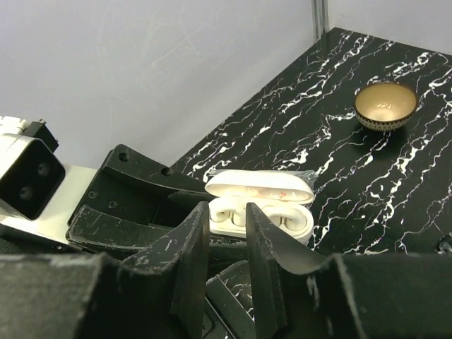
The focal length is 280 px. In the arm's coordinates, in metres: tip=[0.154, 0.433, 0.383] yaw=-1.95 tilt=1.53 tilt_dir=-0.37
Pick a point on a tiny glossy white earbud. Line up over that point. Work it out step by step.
Tiny glossy white earbud: pixel (289, 218)
Going straight down, the gripper lands at: (237, 225)
Gap right in the image ≈ 0.030 m
Gap up in the image ≈ -0.001 m
Image right, in the arm's axes = (cos(yaw), sin(yaw)) = (cos(-1.95), sin(-1.95)) = (-0.370, -0.929)
Image up, in the arm's axes = (-sin(yaw), cos(yaw)) = (0.929, -0.370)
Move = gap right × image right + gap up × image up = 0.030 × (-0.370, -0.929) + (-0.001) × (0.929, -0.370) = (-0.012, -0.028) m
New position = tip + move = (0.154, 0.433) + (-0.012, -0.028) = (0.142, 0.405) m
Distance to move = √((-0.012)² + (-0.028)²) = 0.030 m
Lined up already (within 0.02 m)? 0.030 ≥ 0.02, so no
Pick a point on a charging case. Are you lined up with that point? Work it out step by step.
Charging case: pixel (273, 188)
Going straight down, the gripper lands at: (237, 225)
Gap right in the image ≈ 0.025 m
Gap up in the image ≈ 0.013 m
Image right, in the arm's axes = (cos(yaw), sin(yaw)) = (cos(-1.95), sin(-1.95)) = (-0.370, -0.929)
Image up, in the arm's axes = (-sin(yaw), cos(yaw)) = (0.929, -0.370)
Move = gap right × image right + gap up × image up = 0.025 × (-0.370, -0.929) + 0.013 × (0.929, -0.370) = (0.003, -0.028) m
New position = tip + move = (0.154, 0.433) + (0.003, -0.028) = (0.157, 0.405) m
Distance to move = √(0.003² + (-0.028)²) = 0.028 m
Lined up (within 0.02 m)? 0.028 ≥ 0.02, so no
